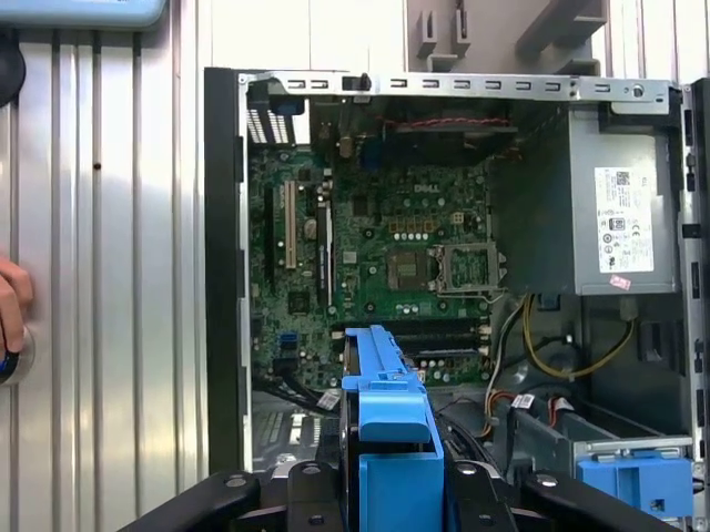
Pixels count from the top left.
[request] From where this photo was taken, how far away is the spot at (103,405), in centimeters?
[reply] Close to 43.8 centimeters.
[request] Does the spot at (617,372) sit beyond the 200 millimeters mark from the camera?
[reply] Yes
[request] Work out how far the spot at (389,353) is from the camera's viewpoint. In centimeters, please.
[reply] Estimated at 17.7 centimeters.
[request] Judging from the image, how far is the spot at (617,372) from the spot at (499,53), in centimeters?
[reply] ~35.2 centimeters
